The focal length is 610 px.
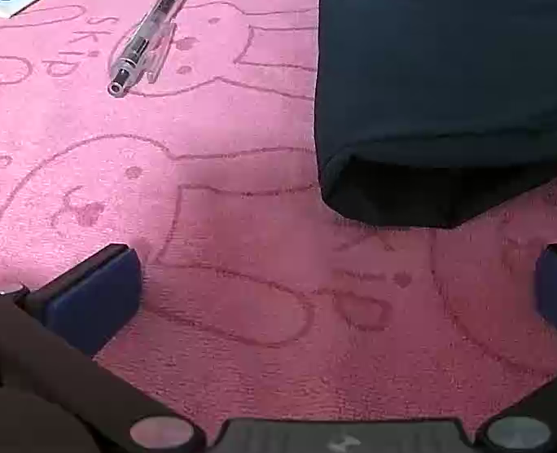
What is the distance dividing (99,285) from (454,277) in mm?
85

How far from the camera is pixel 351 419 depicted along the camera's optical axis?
0.408 ft

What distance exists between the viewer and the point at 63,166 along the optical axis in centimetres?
18.8

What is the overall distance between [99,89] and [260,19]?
0.08m

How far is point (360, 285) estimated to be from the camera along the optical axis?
15.0cm

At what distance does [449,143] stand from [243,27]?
13.3 cm

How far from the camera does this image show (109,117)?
206 millimetres

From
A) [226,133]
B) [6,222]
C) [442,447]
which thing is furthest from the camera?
[226,133]

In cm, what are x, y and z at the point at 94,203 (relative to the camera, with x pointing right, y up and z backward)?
(-5.5, 0.5, -17.6)

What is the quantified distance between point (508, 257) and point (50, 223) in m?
0.13

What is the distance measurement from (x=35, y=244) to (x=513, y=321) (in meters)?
0.13

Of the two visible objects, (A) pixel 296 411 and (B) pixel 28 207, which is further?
(B) pixel 28 207

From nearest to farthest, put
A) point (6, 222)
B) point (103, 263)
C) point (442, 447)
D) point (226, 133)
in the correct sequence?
point (442, 447) < point (103, 263) < point (6, 222) < point (226, 133)

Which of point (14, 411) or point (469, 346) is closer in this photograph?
point (14, 411)

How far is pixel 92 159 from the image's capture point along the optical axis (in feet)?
0.62

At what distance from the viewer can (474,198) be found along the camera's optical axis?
0.536ft

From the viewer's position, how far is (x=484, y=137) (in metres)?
0.14

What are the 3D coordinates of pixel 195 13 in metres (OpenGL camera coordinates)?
(-0.038, 0.093, -0.257)

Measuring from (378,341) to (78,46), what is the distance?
7.13 inches

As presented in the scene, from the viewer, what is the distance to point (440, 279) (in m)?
0.15

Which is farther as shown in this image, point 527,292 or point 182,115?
point 182,115

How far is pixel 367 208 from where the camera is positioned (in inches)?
6.41

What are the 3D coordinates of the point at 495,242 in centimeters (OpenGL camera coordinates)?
(5.8, -0.5, -15.6)
